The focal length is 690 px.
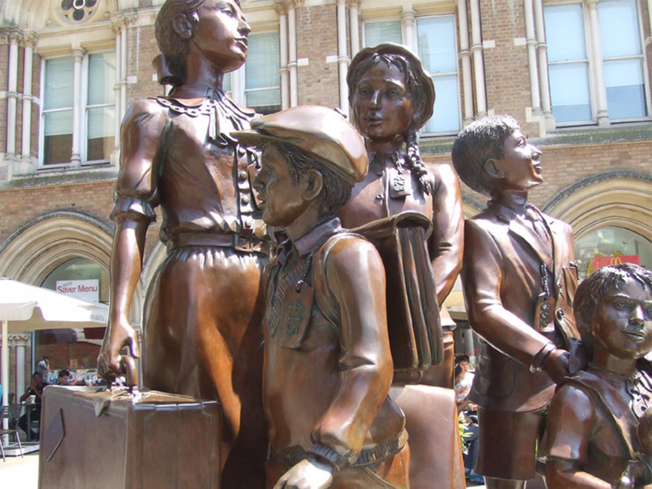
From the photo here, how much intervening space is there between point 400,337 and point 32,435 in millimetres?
10562

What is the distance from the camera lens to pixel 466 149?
8.66 feet

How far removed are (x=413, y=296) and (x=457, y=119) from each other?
11.1m

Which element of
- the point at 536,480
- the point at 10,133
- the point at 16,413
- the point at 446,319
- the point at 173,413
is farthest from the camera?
the point at 10,133

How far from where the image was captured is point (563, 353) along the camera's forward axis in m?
2.05

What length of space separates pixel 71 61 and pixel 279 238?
45.0 feet

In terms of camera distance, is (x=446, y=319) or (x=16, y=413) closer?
(x=446, y=319)

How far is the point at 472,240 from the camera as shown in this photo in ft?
7.97

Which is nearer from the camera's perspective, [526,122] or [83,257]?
[526,122]

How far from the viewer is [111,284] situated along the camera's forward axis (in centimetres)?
219

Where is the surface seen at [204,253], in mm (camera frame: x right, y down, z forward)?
(-383, 29, 2182)

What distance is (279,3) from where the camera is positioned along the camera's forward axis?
12734mm

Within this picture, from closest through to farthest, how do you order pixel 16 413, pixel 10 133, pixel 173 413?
pixel 173 413 < pixel 16 413 < pixel 10 133

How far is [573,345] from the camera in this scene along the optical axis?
6.64 feet

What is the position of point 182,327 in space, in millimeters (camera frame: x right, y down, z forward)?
(-433, 250, 2098)

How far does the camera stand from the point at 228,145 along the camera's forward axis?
2.29m

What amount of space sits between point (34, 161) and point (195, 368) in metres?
13.1

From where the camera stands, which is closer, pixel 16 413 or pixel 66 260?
pixel 16 413

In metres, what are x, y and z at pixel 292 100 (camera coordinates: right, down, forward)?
(-0.59, -2.57, 12.35)

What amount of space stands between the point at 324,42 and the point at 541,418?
1098cm

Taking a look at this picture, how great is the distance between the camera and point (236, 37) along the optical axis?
8.05 feet

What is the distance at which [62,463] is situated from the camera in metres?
2.01

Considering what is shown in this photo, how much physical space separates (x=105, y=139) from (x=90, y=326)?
15.2 feet
